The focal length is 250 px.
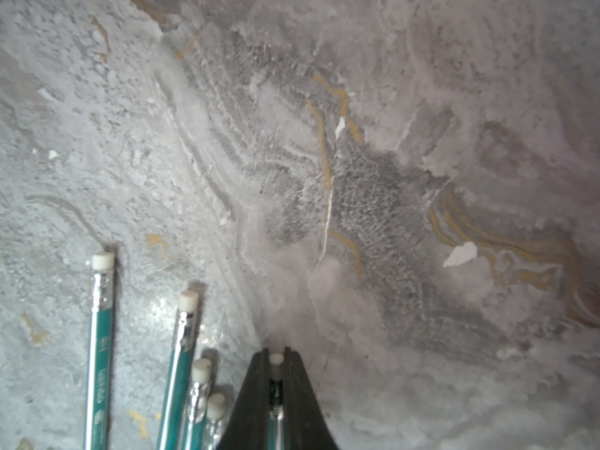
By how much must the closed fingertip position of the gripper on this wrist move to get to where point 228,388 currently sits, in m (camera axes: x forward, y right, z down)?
(0.000, -0.020, 0.009)

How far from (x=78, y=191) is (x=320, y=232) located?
0.094 metres

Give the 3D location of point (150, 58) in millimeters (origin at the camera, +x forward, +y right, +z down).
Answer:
(88, -56, -58)

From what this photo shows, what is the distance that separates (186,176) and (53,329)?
7.8cm

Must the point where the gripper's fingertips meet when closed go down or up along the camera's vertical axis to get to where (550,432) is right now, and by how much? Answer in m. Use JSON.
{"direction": "down", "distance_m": 0.022}

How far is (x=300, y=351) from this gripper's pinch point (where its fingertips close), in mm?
9

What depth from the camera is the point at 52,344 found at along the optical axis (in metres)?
0.092

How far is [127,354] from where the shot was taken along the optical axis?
94 millimetres

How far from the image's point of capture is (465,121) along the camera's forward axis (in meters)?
0.095

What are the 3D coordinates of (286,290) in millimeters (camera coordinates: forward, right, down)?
(95, -6, 23)

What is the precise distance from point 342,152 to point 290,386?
74 millimetres

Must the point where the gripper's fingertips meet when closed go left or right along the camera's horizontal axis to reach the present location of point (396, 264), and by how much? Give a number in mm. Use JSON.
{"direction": "right", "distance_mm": 43}

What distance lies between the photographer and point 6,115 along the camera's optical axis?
0.086 meters

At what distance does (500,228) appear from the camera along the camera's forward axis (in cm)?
9.8

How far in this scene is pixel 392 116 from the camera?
9.4 cm

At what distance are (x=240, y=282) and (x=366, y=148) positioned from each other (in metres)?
0.066

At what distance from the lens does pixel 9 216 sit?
0.088 metres

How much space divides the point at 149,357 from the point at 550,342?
5.92 inches

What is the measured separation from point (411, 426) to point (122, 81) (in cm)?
16.3

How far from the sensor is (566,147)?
3.83 inches

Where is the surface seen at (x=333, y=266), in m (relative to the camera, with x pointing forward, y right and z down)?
(0.096, 0.012, 0.014)

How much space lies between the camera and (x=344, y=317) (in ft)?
0.318
